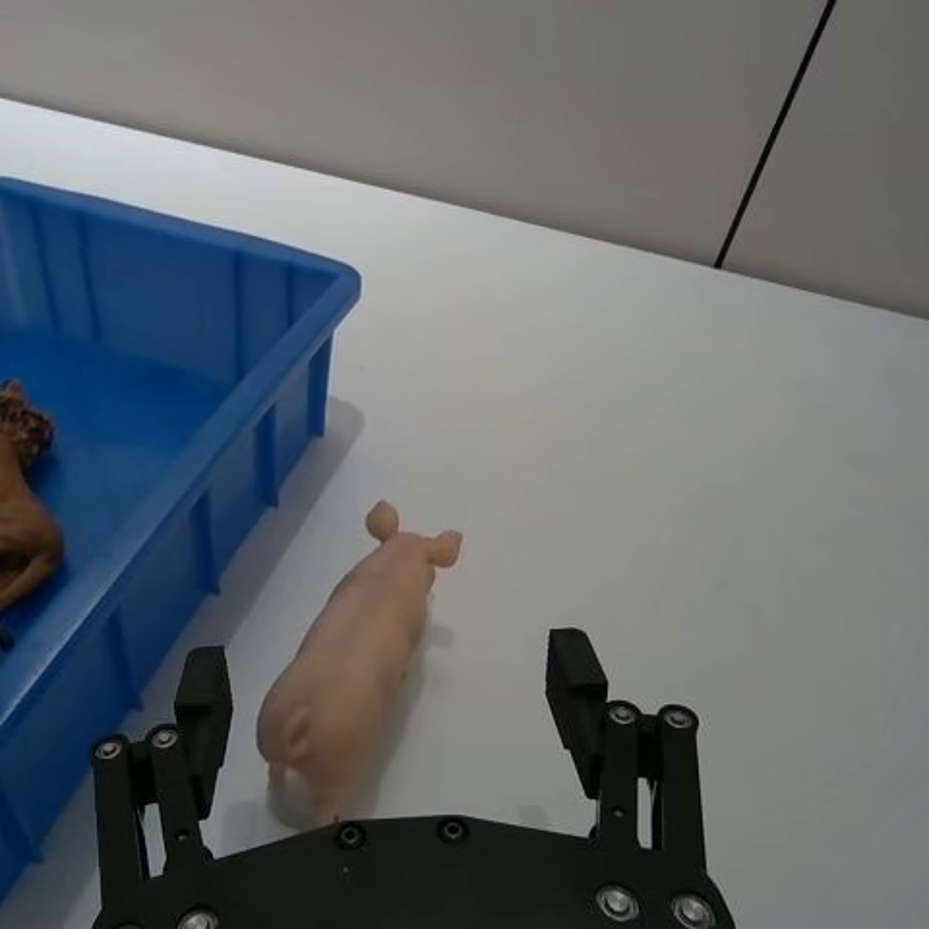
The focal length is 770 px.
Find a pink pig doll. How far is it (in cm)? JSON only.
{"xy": [353, 659], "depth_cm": 19.4}
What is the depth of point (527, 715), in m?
0.242
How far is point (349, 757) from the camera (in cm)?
18.5
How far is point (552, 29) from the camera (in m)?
0.450
